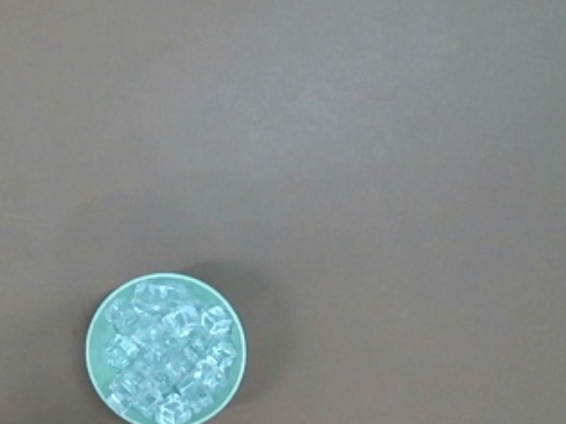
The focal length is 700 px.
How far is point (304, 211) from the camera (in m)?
0.619
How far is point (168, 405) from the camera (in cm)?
59.8
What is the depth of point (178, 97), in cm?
61.2
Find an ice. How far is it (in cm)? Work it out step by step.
Position in the image: (164, 356)
Endpoints: (105, 353), (238, 353)
Span in the image = 238 - 105 = 133 px
Real span ≈ 11.3 cm
Depth = focal length * real span / span in the image = 700 * 11.3 / 133 = 59.5 cm
